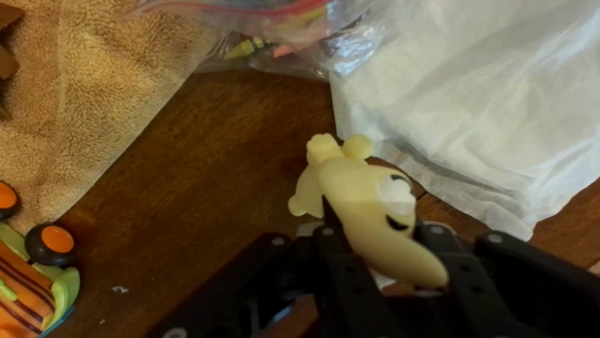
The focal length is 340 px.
The distance from the camera to the doll at pixel (351, 187) is 0.140 m.
By my estimate, the spot at pixel (42, 296) is 0.210 m from the camera.
Seen from the camera, the spot at pixel (204, 298) lies at a depth of 0.093 m.
Measured from the camera, the spot at pixel (272, 321) is 0.116 m away.
The z-distance from the camera to the spot at pixel (108, 206) is 0.227 m.
